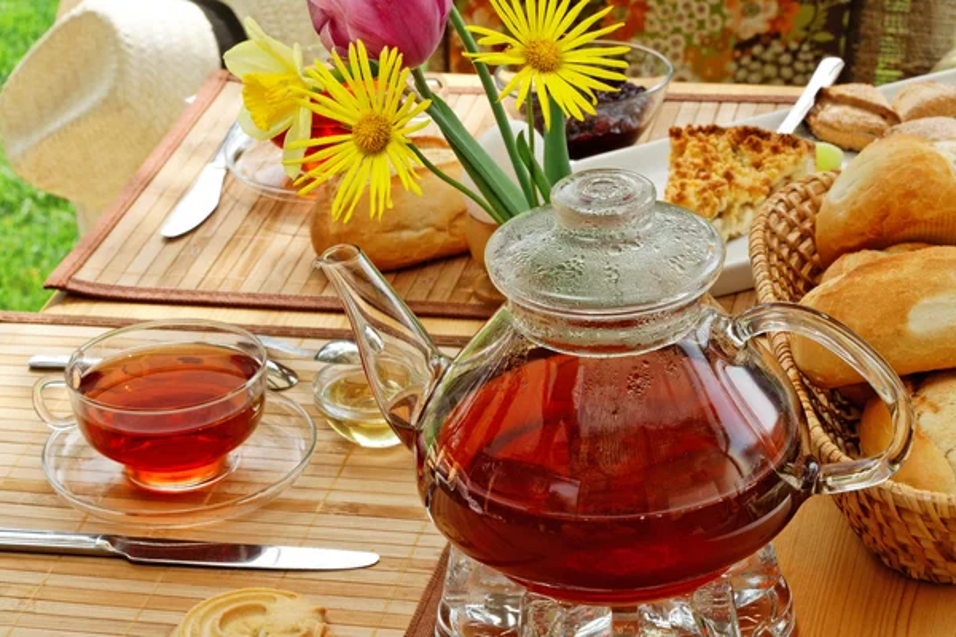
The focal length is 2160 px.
Input: The small glass bowl at [615, 109], length end to end? (Unit: mm) Answer in JSON.
Output: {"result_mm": 105}
Input: The small glass dish at [184, 508] is how far from the camera? (Unit: mm) Answer in JSON.
Output: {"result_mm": 1068}
Input: distance from camera to the small glass bowl at [615, 109]? (Unit: mm) Answer in JSON.
Output: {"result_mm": 1419}
Input: Tell me the width of the glass teapot at [606, 400] in the real world. (Unit: mm) Answer in JSON.
Output: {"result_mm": 226}
Input: Please tell me how long the small glass dish at [184, 508] is. (Unit: mm) Answer in JSON.
Output: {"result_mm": 131}
Input: Would the glass teacup at [164, 398] go between two walls 250 millimetres apart? Answer in JSON.
Output: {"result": true}
Input: Which object, the glass teacup at [164, 398] or the teapot lid, has more distance to the camera? Answer in JSON.
Output: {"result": "glass teacup"}
